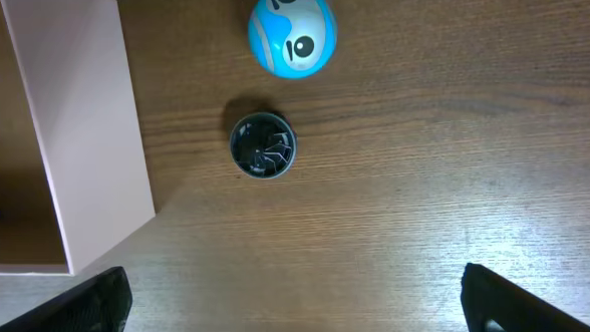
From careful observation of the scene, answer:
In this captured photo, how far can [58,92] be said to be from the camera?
0.200 m

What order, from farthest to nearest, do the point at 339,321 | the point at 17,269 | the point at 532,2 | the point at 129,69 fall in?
the point at 339,321 > the point at 129,69 > the point at 532,2 > the point at 17,269

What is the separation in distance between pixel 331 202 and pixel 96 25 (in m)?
0.230

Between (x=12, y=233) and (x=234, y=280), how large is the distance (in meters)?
0.193

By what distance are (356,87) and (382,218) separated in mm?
112

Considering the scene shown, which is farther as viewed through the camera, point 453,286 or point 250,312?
point 250,312

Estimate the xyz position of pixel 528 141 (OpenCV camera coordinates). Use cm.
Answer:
(18.1, -1.9, 25.5)

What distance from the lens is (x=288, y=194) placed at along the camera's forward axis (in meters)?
0.285

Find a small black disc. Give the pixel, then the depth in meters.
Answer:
(261, 144), 0.252 meters

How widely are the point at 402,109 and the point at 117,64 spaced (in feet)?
0.759

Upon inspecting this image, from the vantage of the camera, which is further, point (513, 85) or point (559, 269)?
point (559, 269)

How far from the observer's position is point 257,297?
0.313m

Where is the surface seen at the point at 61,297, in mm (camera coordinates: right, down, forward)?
(-55, 31, 74)

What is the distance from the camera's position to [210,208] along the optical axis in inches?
11.63

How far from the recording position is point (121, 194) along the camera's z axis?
0.259 m

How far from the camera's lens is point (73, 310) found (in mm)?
73

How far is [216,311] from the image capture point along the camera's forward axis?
1.059 feet

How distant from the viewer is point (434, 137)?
0.261 meters
